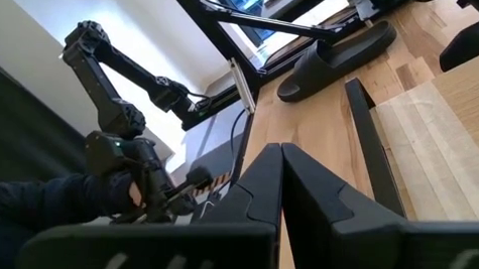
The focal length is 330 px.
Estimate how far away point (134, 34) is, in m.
3.325
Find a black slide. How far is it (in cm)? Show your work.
Location: (325, 62)
Opposite edges: (277, 90), (388, 24)
Size in pixels = sqrt((388 - 277)^2 + (90 - 24)^2) = 129 px
True size: about 25.6 cm
Depth = focal length * true size / size in pixels = 330 * 25.6 / 129 = 65.5 cm
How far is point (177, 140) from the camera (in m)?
3.208
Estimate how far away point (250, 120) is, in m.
0.753
